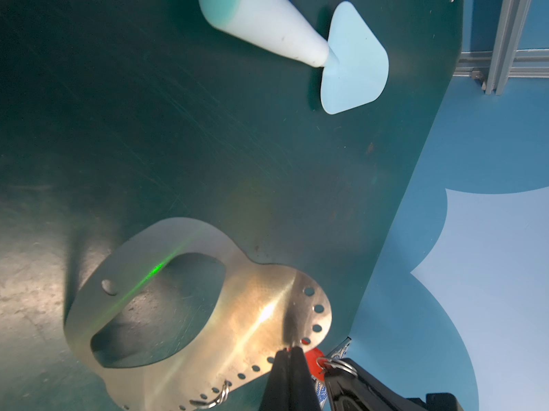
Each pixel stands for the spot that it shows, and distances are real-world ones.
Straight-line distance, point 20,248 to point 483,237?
67.5cm
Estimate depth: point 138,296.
14.2cm
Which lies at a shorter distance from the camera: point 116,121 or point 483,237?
point 116,121
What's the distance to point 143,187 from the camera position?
12.9cm
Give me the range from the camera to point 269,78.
16.5cm
